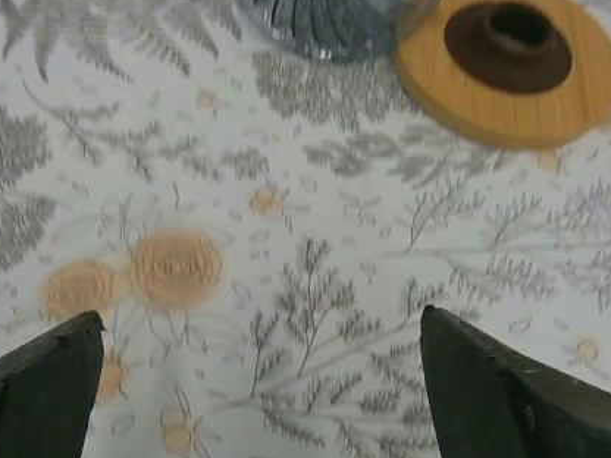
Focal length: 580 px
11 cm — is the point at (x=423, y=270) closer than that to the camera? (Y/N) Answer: N
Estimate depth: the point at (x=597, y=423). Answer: 7.9 cm
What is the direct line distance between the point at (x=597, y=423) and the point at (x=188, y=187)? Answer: 21.3 cm
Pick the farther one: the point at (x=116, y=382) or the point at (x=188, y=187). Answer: the point at (x=188, y=187)
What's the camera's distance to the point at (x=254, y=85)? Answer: 29.9 cm
